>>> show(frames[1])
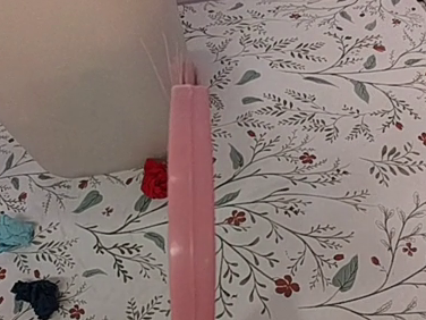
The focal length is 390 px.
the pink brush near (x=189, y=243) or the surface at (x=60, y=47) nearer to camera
the pink brush near (x=189, y=243)

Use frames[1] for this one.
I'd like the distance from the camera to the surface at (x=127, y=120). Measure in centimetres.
32.0 cm

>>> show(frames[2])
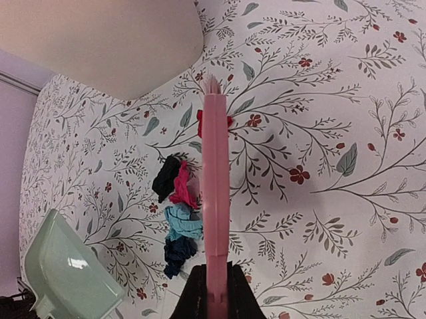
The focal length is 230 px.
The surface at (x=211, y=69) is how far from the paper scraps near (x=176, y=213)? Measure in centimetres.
18.4 cm

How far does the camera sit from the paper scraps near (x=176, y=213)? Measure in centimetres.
23.3 cm

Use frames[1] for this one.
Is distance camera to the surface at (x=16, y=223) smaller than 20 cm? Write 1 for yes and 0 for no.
0

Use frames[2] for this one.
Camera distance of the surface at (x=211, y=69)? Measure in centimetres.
28.3 cm

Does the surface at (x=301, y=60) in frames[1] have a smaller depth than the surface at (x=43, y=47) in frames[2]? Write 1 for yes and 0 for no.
0

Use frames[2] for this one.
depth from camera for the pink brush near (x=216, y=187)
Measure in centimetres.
7.6 cm

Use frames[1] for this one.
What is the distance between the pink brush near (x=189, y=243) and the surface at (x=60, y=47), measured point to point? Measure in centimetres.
22.1 cm

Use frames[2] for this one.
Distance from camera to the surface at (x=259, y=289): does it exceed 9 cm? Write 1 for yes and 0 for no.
1

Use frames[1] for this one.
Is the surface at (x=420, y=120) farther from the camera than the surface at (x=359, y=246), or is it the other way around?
the surface at (x=420, y=120)

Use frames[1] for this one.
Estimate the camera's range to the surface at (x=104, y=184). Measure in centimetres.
38.1 cm

